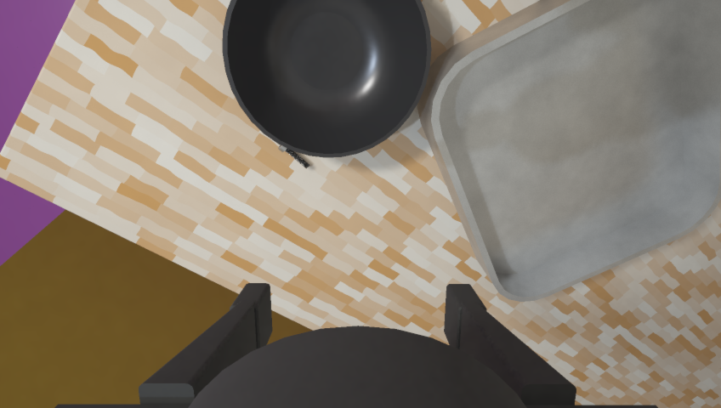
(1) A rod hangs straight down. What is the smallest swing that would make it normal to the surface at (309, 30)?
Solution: 0°.
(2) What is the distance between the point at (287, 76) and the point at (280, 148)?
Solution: 5.6 cm.
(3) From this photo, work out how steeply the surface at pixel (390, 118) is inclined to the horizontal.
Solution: 67°.
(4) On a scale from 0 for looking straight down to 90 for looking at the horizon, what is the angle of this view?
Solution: 29°.
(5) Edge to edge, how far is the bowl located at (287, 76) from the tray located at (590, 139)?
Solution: 1.3 cm.
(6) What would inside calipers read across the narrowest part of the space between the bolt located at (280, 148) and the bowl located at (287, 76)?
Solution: 2.5 cm.
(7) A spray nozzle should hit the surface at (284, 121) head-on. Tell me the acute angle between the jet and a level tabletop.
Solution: 31°.
